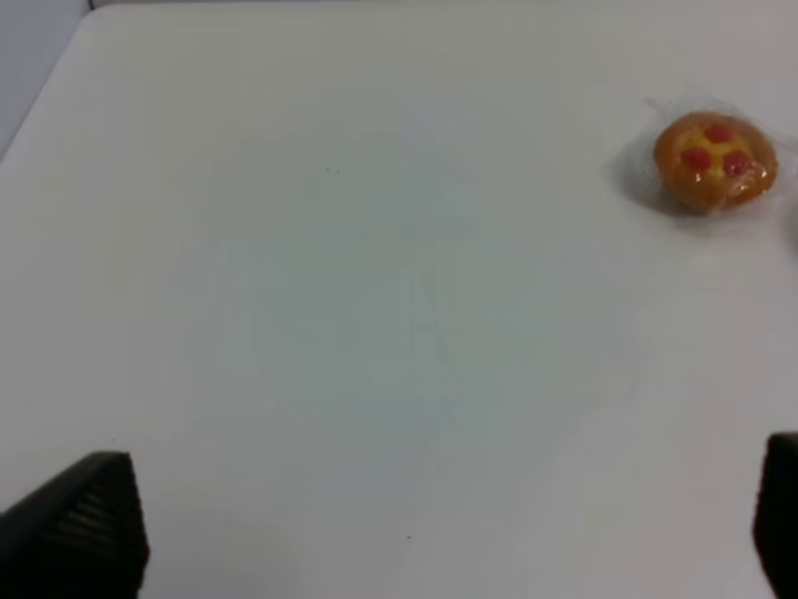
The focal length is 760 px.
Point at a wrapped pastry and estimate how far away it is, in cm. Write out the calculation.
Location: (717, 162)
Edge pixels: (661, 179), (768, 139)
Span in pixels = √((768 - 661)² + (179 - 139)²) = 114 px
True span ≈ 6.8 cm
Depth = focal length × true span / span in pixels = 760 × 6.8 / 114 = 45.3 cm
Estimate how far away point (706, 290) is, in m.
0.414
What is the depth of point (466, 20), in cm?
60.1
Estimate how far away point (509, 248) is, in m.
0.440
